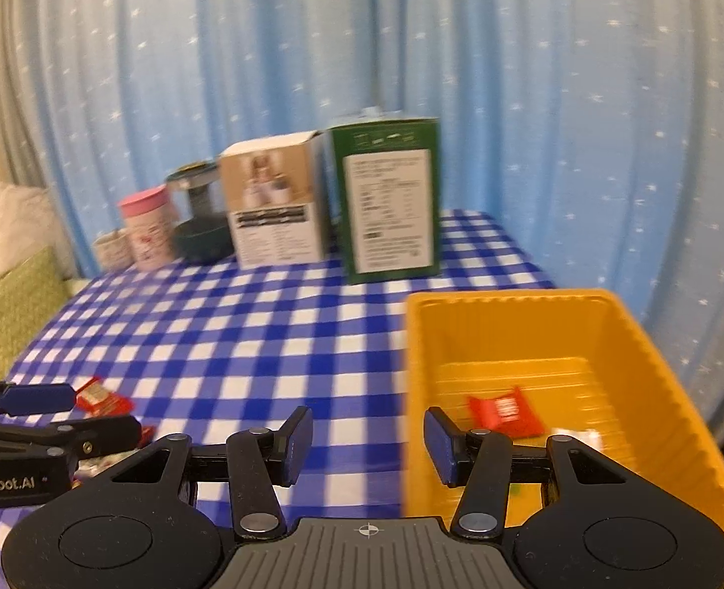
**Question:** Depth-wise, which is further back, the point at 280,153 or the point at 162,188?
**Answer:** the point at 162,188

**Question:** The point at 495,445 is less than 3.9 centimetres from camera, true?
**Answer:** no

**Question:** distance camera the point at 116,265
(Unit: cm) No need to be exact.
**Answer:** 61 centimetres

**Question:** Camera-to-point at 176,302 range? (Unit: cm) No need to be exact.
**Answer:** 49 centimetres

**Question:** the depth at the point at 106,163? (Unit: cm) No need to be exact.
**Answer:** 93 centimetres

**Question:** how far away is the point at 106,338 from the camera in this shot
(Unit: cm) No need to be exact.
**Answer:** 42 centimetres

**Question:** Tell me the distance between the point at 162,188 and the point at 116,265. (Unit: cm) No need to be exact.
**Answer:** 18 centimetres

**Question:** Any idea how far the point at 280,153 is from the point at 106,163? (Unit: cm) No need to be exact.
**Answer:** 87 centimetres

